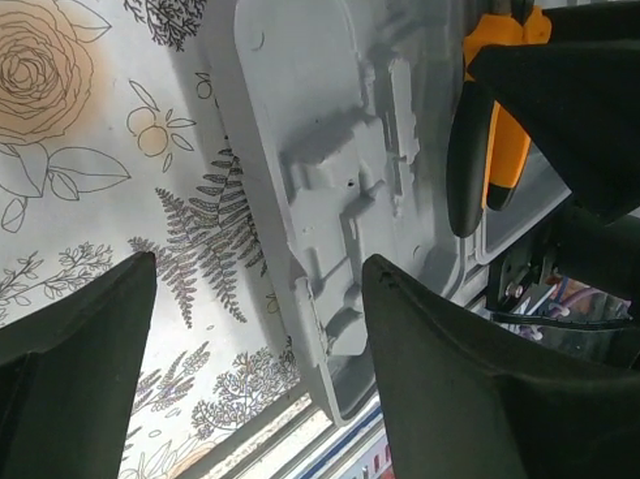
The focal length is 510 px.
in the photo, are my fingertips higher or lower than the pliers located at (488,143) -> lower
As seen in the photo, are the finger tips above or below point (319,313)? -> above
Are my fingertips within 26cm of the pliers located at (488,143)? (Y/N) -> Y
